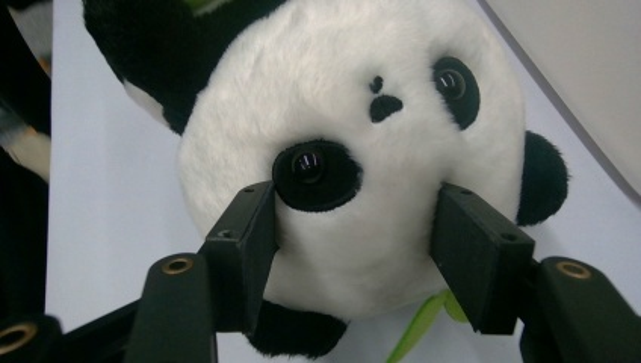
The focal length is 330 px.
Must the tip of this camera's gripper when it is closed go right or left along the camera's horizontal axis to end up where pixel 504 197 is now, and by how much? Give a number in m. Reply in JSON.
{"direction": "right", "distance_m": 0.048}

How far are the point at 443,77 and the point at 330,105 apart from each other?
0.034 metres

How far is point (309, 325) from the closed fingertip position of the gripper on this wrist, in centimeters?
4.4

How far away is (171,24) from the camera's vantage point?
0.366 feet

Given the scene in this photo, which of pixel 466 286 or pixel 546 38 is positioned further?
pixel 546 38

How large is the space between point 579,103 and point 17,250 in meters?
0.400

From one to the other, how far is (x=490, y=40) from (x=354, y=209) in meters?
0.071

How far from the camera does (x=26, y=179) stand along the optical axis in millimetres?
295

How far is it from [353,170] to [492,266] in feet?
0.139

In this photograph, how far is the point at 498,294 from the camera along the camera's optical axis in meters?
0.068

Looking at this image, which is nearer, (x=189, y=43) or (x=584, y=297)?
(x=584, y=297)

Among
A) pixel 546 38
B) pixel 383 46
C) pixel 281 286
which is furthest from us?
pixel 546 38

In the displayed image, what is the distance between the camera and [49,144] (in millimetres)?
331

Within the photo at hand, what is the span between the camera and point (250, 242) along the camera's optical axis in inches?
2.68

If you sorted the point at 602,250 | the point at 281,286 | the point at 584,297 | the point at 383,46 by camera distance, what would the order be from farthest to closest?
the point at 602,250 → the point at 281,286 → the point at 383,46 → the point at 584,297

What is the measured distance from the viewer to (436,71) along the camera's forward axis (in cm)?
9.3

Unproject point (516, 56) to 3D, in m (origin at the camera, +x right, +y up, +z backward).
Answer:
(0.136, 0.087, -0.224)

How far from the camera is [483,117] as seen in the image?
0.100 m

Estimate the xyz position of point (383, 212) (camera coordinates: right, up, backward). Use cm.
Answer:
(1.9, -0.9, -9.6)

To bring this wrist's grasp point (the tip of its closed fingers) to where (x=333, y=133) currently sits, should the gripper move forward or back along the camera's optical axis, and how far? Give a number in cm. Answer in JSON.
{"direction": "back", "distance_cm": 2.1}

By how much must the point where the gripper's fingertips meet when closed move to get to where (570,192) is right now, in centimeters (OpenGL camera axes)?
(12.9, 0.2, -6.7)

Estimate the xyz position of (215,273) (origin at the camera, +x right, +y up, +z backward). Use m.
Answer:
(-0.021, -0.018, -0.066)

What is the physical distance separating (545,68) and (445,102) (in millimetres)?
158

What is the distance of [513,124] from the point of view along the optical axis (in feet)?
0.338

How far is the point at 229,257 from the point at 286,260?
4.4cm

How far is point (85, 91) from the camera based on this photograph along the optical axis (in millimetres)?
239
